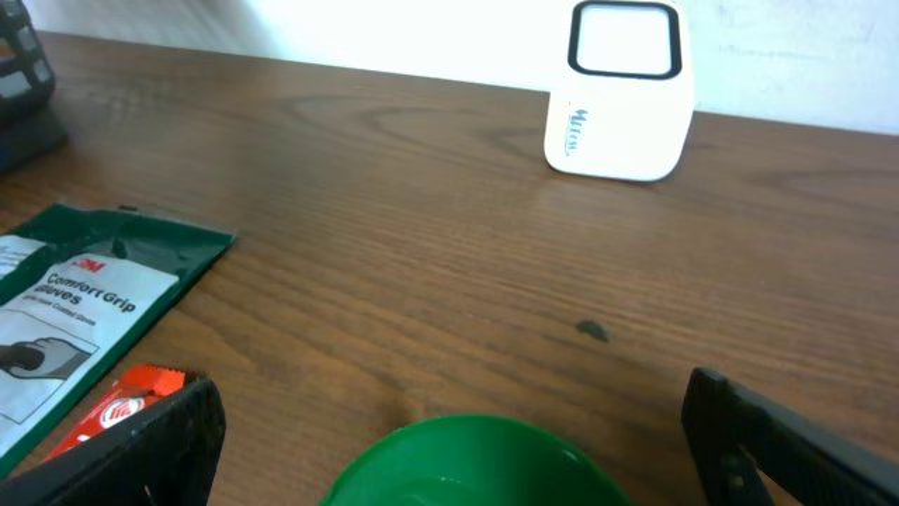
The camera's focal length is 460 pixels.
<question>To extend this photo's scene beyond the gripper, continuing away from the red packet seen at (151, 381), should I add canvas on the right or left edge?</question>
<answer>Right</answer>
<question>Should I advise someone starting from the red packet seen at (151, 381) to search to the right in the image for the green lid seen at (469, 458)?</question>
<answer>Yes</answer>
